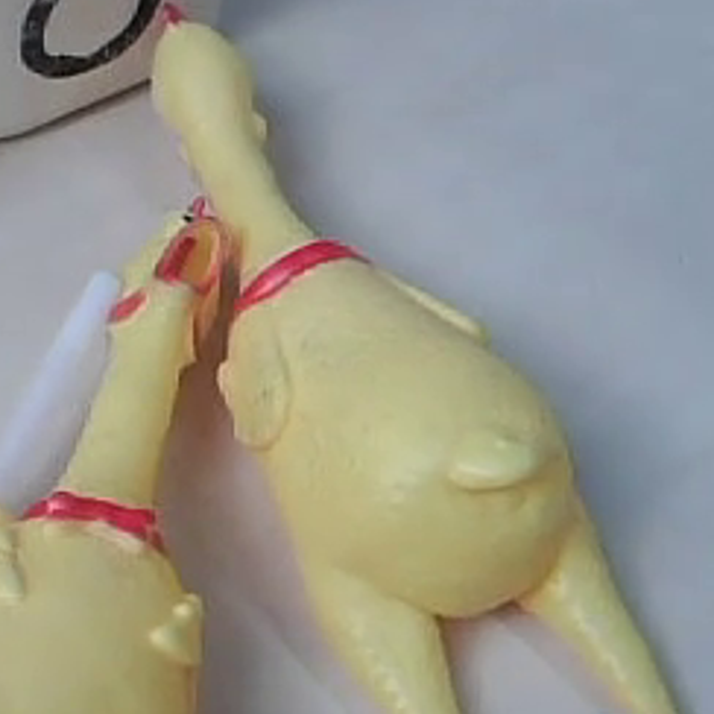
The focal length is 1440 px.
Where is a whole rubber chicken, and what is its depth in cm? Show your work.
Position in the image: (416, 460)
Opposite edges: (288, 523), (548, 409)
Size in the image = sqrt((548 - 288)^2 + (523 - 409)^2) = 284 px
True size: about 8.2 cm
Depth = focal length * true size / size in the image = 1440 * 8.2 / 284 = 41.6 cm
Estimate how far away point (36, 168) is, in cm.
57.5
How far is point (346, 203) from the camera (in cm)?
56.2
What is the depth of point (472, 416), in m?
0.395
